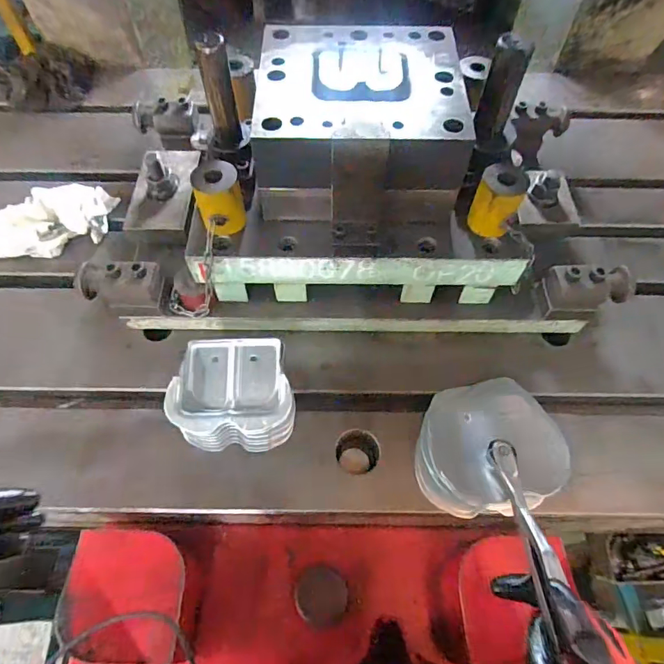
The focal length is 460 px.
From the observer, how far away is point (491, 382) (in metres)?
0.55

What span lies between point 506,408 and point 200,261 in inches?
15.45

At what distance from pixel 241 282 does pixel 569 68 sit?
0.78 m

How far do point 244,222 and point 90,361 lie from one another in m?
0.29

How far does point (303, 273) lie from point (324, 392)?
0.15m

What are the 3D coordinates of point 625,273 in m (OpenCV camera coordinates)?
(0.351, -0.070, 0.547)

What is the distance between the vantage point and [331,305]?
0.59 meters

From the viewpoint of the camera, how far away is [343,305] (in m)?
0.59

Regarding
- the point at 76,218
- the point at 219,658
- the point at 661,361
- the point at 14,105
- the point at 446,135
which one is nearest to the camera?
the point at 446,135

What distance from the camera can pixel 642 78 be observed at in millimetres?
873

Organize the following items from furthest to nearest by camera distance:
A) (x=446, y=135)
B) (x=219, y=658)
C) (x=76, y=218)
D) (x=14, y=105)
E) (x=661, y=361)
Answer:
(x=14, y=105), (x=76, y=218), (x=661, y=361), (x=219, y=658), (x=446, y=135)

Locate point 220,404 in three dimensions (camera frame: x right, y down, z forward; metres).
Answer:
(-0.117, 0.076, 0.479)

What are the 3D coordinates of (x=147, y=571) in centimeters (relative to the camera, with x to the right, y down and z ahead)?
(-19.2, 24.9, 47.6)

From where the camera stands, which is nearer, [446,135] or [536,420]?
[446,135]

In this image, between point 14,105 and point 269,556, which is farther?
point 14,105

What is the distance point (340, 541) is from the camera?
2.040ft

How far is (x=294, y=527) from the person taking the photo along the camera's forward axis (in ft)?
1.85

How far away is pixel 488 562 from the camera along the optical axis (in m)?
0.50

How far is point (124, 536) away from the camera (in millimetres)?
485

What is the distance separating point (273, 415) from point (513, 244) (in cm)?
33.0

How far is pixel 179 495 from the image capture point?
54.0 centimetres

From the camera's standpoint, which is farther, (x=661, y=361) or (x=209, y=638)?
(x=661, y=361)

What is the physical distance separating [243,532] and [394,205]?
0.43 m
